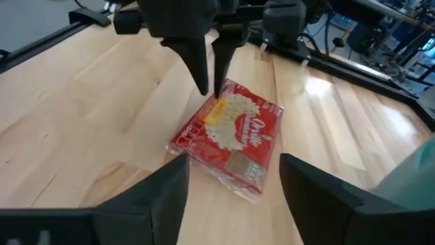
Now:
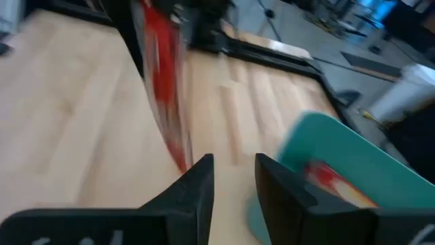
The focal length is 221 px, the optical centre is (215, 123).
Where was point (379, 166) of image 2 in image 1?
out of view
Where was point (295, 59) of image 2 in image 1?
[383, 80]
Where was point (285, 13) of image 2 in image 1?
[339, 54]
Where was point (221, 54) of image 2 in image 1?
[304, 61]
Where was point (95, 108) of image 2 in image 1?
[182, 83]
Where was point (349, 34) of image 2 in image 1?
[411, 81]
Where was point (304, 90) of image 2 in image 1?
[397, 112]
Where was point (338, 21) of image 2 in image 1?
[400, 67]
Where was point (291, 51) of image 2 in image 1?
[375, 73]
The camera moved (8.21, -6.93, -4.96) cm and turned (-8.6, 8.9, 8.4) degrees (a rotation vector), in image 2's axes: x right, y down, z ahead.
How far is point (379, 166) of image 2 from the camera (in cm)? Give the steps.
Same point in image 1: out of view, so can't triangulate
Depth by eye: about 31.4 cm
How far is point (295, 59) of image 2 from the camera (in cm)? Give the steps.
Same point in image 1: (383, 80)
Lens distortion: small
Without the rotation = (383, 80) rotated by (8.6, -8.9, -8.4) degrees = (331, 29)
Parallax in x = 331 - 295 = 36 px
Pixels from centre = 331 - 215 = 116 px
Depth = (focal length * move right - pixels from centre * move ahead) / parallax = (221 * 8.21 - 116 * (-4.96)) / 36 = (1814.41 - (-575.36)) / 36 = 2389.77 / 36 = 66.4 cm
